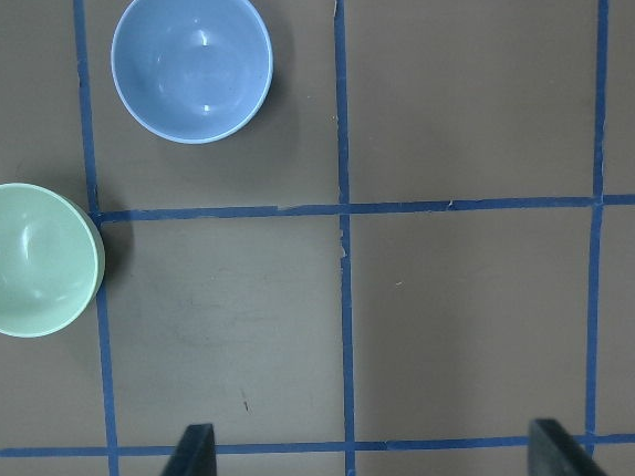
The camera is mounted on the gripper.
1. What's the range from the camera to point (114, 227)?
49.8 centimetres
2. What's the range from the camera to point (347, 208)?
48.9 centimetres
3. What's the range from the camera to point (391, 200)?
48.6 centimetres
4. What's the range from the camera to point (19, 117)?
49.3 centimetres
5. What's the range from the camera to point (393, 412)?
50.5 centimetres
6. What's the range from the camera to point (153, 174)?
49.2 centimetres
